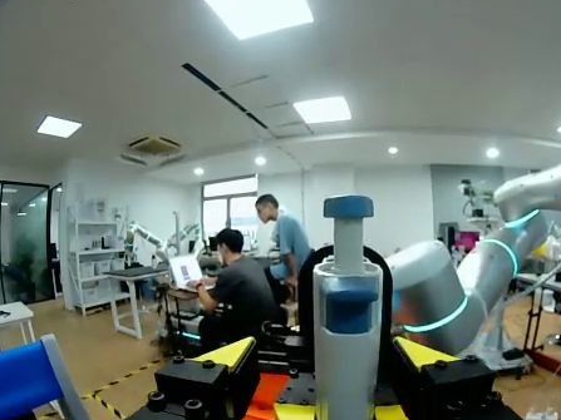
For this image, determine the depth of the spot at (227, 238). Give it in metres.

1.891 metres.

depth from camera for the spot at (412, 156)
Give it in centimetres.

435.9 centimetres.

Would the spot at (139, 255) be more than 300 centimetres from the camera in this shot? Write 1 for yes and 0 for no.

1

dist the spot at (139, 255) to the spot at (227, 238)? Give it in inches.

148.0 inches.

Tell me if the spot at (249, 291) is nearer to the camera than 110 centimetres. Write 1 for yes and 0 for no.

0

